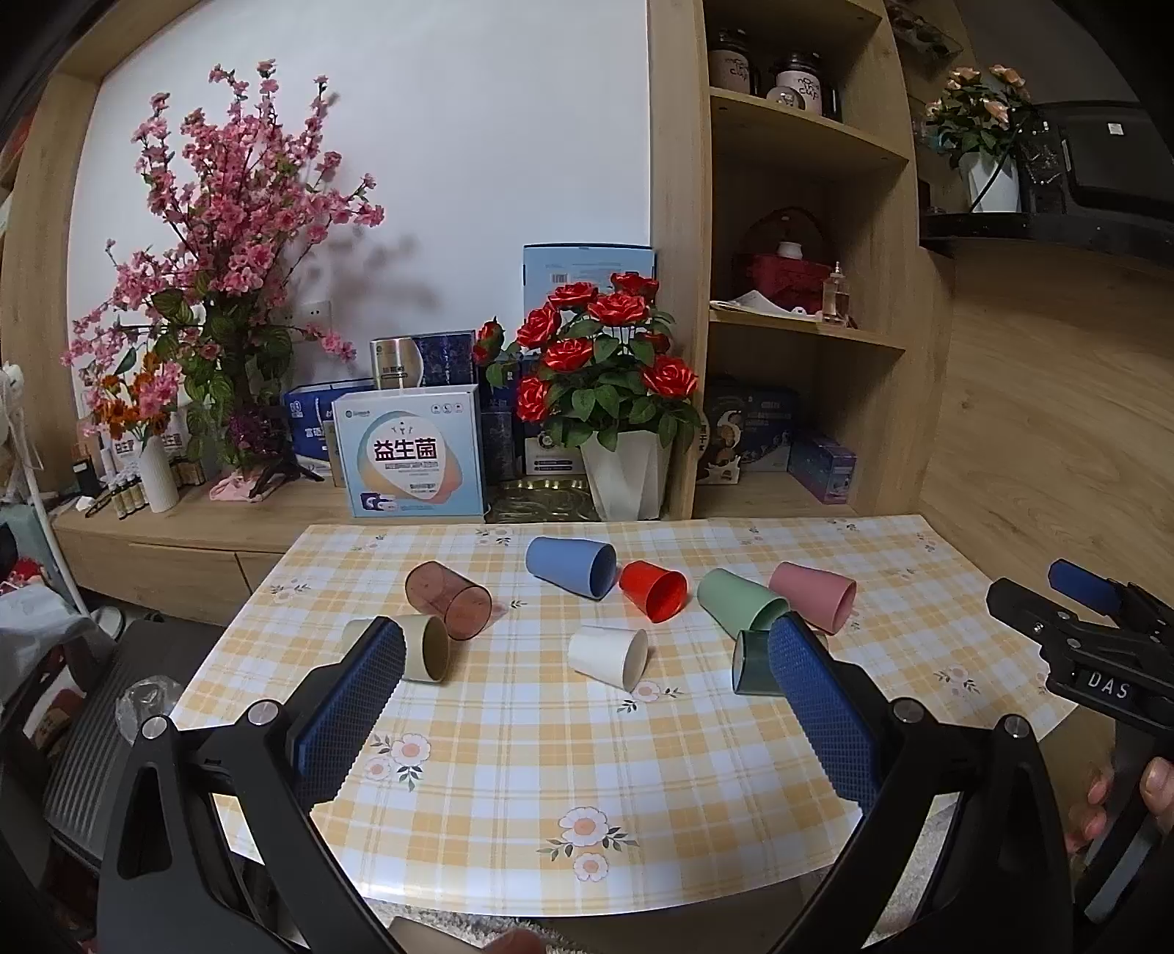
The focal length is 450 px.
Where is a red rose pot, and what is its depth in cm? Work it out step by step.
Position in the image: (624, 470)
Edge pixels: (588, 479), (666, 474)
Size in pixels = sqrt((666 - 588)^2 + (479 - 474)^2) = 78 px
Physical size ≈ 13.3 cm
Distance from the camera = focal length * physical size / size in pixels = 450 * 13.3 / 78 = 76.7 cm
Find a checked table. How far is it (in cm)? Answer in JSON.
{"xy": [514, 771], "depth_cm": 33.2}
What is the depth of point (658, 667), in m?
0.46
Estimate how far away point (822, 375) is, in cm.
95.1
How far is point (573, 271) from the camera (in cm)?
84.1
